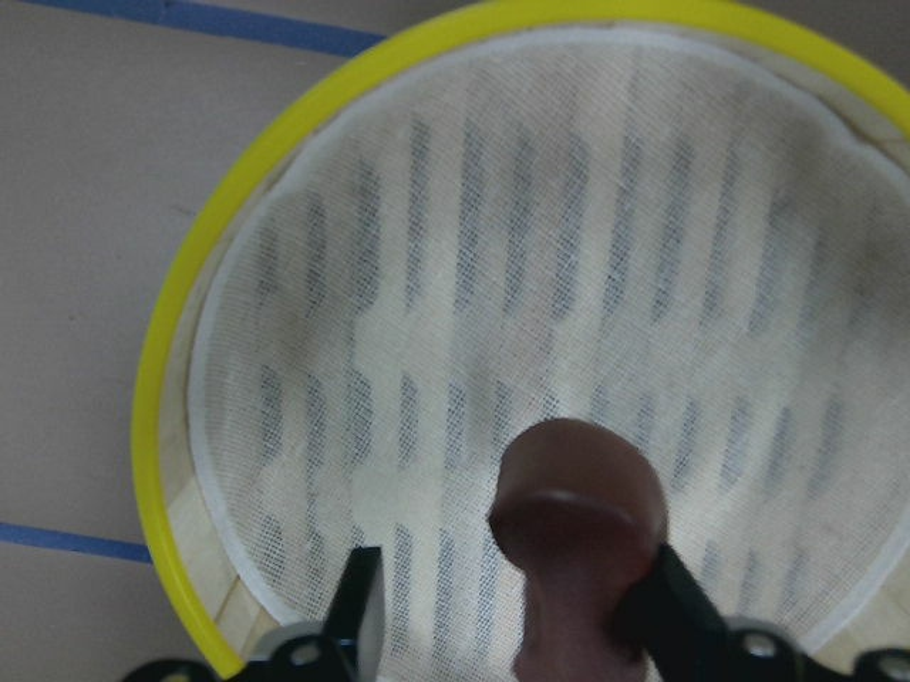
1. Please say distance from gripper finger tip until the dark reddish-brown bun located at (577, 490). Round it.
0.04 m
